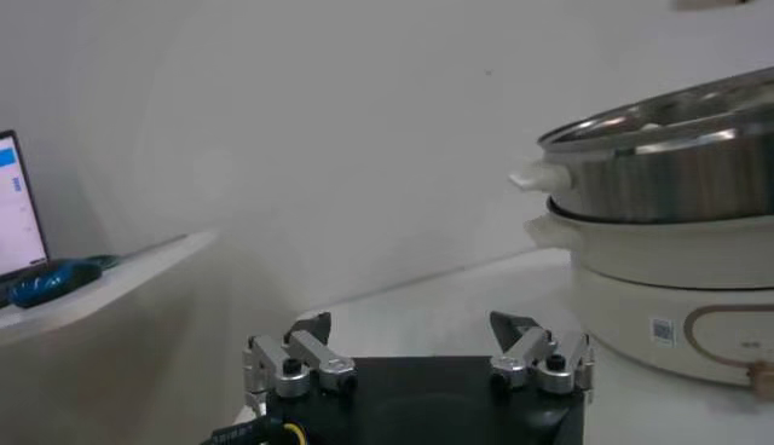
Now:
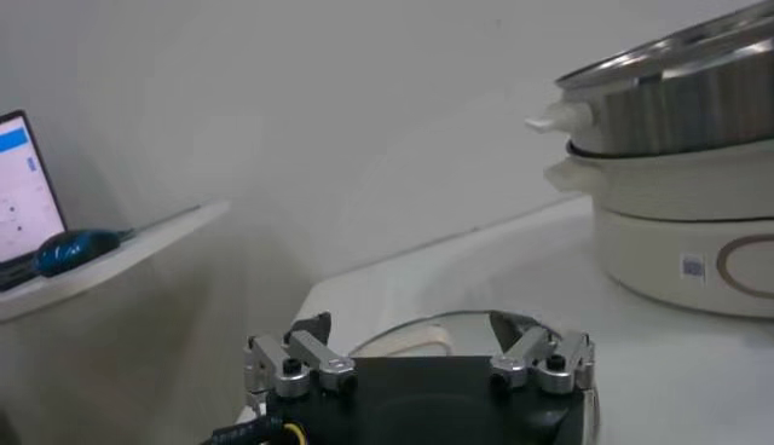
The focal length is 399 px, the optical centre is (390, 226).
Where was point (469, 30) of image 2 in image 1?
[460, 78]
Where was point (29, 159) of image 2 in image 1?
[15, 179]
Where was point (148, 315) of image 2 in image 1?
[124, 340]
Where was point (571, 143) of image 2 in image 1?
[551, 199]
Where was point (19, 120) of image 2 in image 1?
[9, 140]
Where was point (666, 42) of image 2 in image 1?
[640, 108]
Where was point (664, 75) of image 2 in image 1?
[638, 150]
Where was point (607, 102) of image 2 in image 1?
[585, 168]
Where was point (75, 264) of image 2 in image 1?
[54, 295]
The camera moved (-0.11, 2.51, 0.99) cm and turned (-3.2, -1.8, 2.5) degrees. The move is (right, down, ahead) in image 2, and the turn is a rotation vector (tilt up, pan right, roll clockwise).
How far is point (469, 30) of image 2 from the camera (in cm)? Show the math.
Match in image 1: (460, 78)
Lens distortion: small
Without the rotation = (460, 78) rotated by (3.2, 1.8, -2.5) degrees = (468, 48)
Shift in y = 48 - 30 = 18 px
Pixels from centre = 48 - 226 = -178 px
Depth = (focal length * move down - pixels from centre * move ahead) / shift = (399 * 2.51 - (-178) * 0.99) / 18 = (1001.49 - (-176.22)) / 18 = 1177.71 / 18 = 65.4 cm
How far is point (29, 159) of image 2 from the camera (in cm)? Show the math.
Match in image 1: (15, 179)
Lens distortion: small
Without the rotation = (15, 179) rotated by (3.2, 1.8, -2.5) degrees = (33, 174)
Shift in y = 174 - 159 = 15 px
Pixels from centre = 174 - 226 = -52 px
Depth = (focal length * move down - pixels from centre * move ahead) / shift = (399 * 2.51 - (-52) * 0.99) / 15 = (1001.49 - (-51.48)) / 15 = 1052.97 / 15 = 70.2 cm
